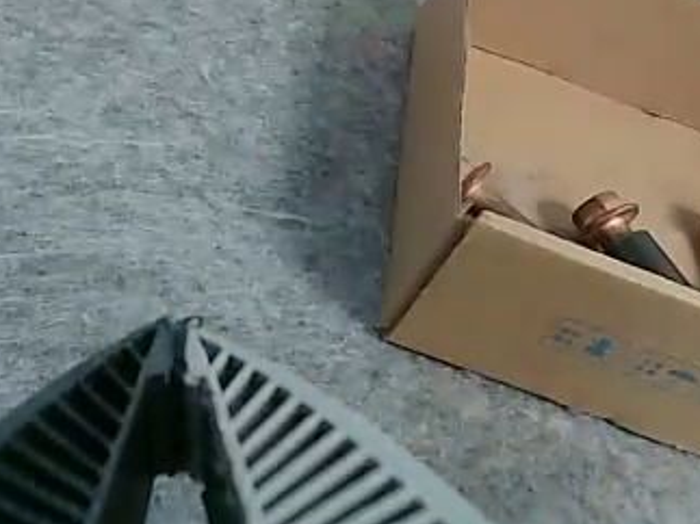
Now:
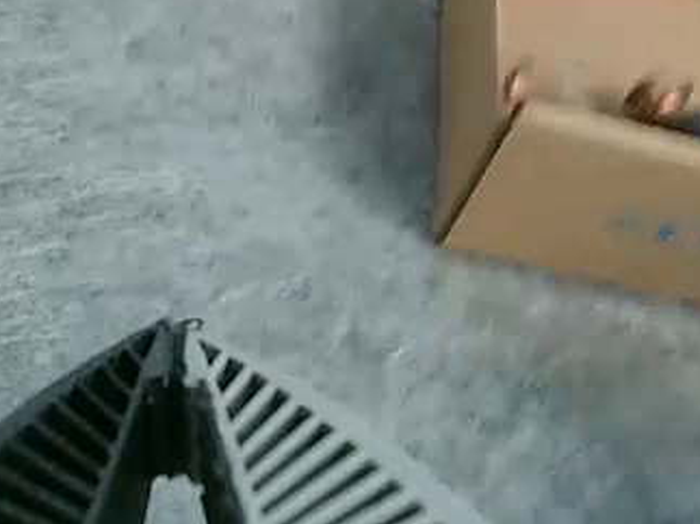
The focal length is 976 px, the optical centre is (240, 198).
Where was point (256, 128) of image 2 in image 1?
[220, 205]
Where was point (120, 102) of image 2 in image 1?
[90, 164]
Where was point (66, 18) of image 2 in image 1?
[45, 76]
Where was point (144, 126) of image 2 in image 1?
[111, 190]
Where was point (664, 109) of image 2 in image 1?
[608, 230]
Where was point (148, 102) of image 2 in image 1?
[118, 168]
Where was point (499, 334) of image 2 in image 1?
[434, 433]
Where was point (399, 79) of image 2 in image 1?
[360, 171]
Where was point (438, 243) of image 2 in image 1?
[384, 337]
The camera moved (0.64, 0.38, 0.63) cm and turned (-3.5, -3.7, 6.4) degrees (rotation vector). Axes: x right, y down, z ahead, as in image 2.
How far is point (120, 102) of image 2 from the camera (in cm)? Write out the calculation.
Match in image 1: (90, 164)
Lens distortion: small
Without the rotation = (90, 164) rotated by (3.5, 3.7, -6.4) degrees = (147, 118)
Disparity in x = 147 − 120 = 27 px
Pixels from centre = 147 − 240 = -93 px
Depth = (focal length × move right − pixels from centre × move ahead) ÷ disparity = (976 × 0.64 − (-93) × 0.63) ÷ 27 = (624.64 − (-58.59)) ÷ 27 = 683.23 ÷ 27 = 25.3 cm
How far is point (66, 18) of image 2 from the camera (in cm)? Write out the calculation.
Match in image 1: (45, 76)
Lens distortion: small
Without the rotation = (45, 76) rotated by (3.5, 3.7, -6.4) degrees = (93, 36)
Disparity in x = 93 − 66 = 27 px
Pixels from centre = 93 − 240 = -147 px
Depth = (focal length × move right − pixels from centre × move ahead) ÷ disparity = (976 × 0.64 − (-147) × 0.63) ÷ 27 = (624.64 − (-92.61)) ÷ 27 = 717.25 ÷ 27 = 26.6 cm
